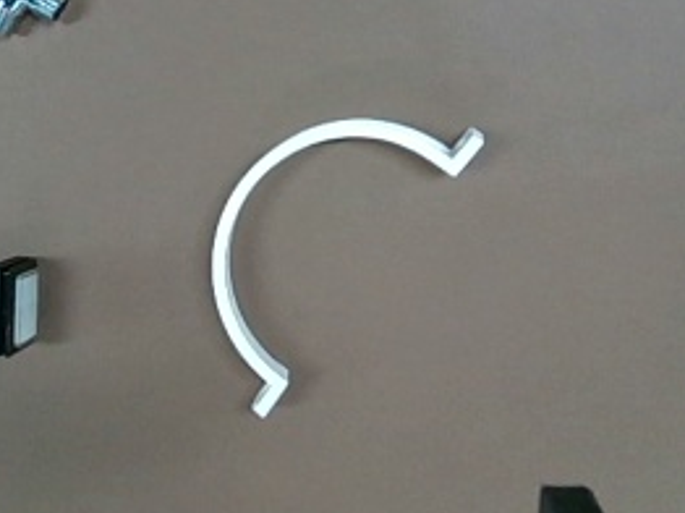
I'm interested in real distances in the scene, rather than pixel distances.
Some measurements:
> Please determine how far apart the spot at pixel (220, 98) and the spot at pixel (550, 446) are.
Looks like 10.8 inches.
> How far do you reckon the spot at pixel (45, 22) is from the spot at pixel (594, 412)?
Close to 15.1 inches.
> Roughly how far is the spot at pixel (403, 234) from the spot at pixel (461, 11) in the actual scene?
Close to 5.1 inches.
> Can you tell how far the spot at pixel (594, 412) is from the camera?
Estimated at 23.6 inches.
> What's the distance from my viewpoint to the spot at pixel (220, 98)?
About 22.1 inches from the camera.
